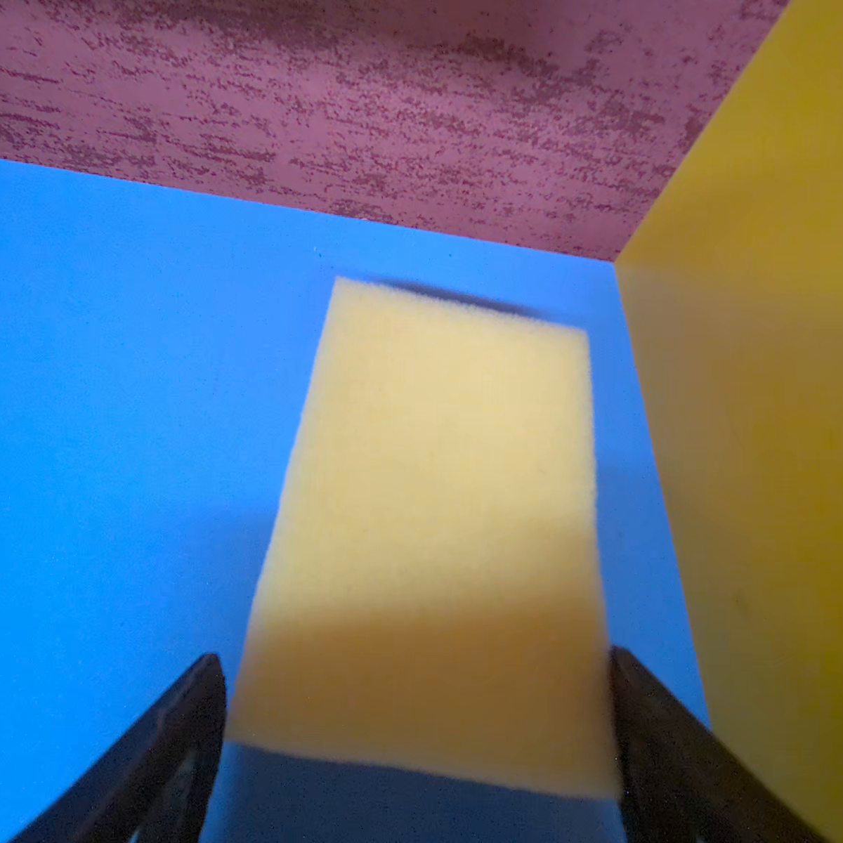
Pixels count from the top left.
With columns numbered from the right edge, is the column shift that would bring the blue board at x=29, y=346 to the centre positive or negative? negative
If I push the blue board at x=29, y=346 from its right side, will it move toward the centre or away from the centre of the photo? away from the centre
